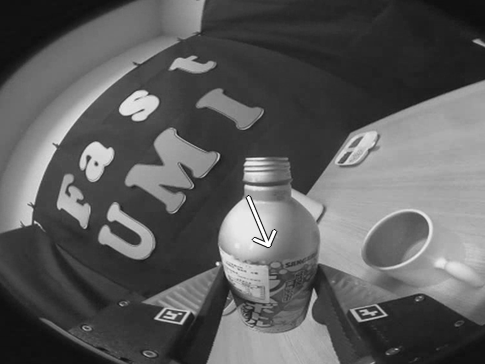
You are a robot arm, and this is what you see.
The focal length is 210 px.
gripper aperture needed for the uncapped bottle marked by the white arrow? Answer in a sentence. The estimated width of the uncapped bottle marked by the white arrow is 5.6 cm.
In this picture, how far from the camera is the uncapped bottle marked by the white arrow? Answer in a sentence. The uncapped bottle marked by the white arrow appears at a camera distance of 10.2 cm.
